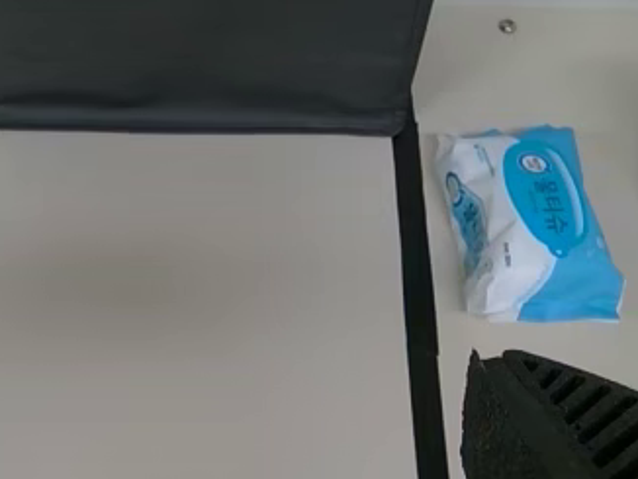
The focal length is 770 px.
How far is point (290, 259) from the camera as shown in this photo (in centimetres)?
49.7

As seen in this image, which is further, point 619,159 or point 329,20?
point 619,159

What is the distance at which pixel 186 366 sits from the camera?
0.45 m

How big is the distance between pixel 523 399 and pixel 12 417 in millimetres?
395

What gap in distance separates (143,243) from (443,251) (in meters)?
0.19

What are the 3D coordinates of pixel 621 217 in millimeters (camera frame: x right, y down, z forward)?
(202, -13, 538)

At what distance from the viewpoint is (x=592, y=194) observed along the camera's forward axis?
0.55 m

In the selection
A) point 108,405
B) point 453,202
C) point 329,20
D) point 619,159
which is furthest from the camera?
point 619,159

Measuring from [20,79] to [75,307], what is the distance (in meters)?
0.16

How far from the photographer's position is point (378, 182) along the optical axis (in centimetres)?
53.5

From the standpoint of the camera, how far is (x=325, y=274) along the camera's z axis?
494mm

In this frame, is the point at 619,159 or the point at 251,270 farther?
the point at 619,159

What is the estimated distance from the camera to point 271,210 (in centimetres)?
51.5

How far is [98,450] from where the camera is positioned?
421 mm

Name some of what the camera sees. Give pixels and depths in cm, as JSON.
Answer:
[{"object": "wipes pack", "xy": [533, 225], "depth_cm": 45.8}]

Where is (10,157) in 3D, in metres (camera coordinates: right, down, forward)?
(-0.211, -0.056, 0.520)

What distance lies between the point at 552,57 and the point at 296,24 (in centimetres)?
23.1

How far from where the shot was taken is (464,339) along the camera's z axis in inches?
18.88
